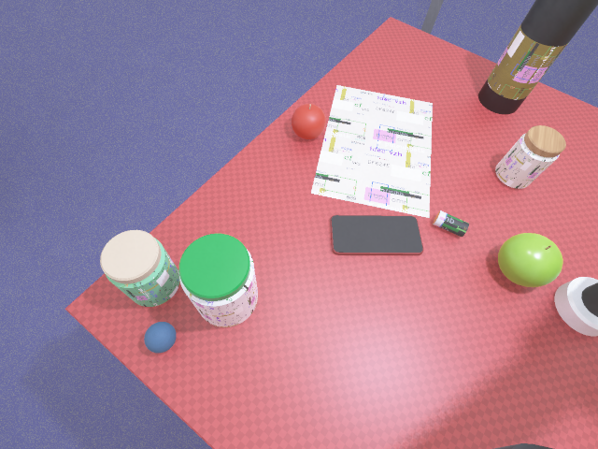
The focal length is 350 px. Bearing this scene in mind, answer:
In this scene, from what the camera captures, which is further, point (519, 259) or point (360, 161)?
point (360, 161)

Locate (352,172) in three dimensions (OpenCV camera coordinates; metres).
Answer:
(0.100, -0.096, 0.640)

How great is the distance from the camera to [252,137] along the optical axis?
170.0 centimetres

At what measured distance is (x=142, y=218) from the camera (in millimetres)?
1443

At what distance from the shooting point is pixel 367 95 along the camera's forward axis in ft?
2.45

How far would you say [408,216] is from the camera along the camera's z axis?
589 mm

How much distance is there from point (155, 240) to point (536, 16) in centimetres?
71.7

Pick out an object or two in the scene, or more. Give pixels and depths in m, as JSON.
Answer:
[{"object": "jar", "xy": [140, 267], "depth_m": 0.415}, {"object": "ball", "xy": [160, 337], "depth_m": 0.442}, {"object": "battery", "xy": [451, 224], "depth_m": 0.569}]

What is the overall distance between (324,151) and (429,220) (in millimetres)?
230

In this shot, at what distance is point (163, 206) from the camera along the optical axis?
1.48m

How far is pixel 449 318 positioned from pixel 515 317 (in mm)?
101

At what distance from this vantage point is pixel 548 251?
0.49 meters

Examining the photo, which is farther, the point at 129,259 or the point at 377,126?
the point at 377,126

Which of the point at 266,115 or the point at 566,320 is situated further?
the point at 266,115

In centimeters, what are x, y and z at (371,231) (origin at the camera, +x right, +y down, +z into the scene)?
(12.0, 1.2, 57.1)

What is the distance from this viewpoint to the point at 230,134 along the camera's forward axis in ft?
5.58

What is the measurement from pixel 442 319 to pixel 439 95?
500 millimetres

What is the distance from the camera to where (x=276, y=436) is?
428mm
